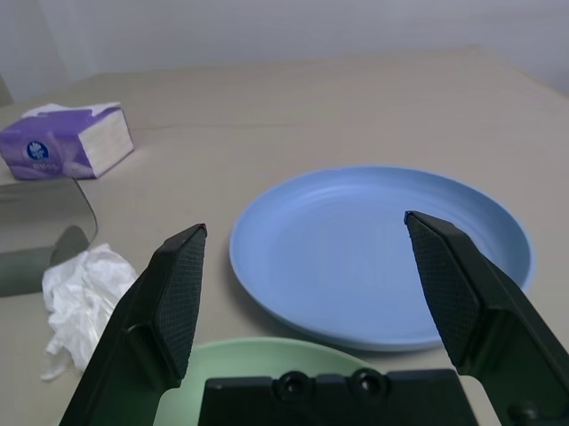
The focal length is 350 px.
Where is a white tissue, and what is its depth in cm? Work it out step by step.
Location: (84, 287)
Endpoints: (42, 359), (108, 244)
Size in pixels = √((108 - 42)² + (359 - 244)²) = 133 px
Real size ≈ 7.3 cm
Distance = focal length × real size / size in pixels = 350 × 7.3 / 133 = 19.2 cm
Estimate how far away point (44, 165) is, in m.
0.417
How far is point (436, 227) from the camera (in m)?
0.103
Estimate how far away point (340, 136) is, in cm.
45.0
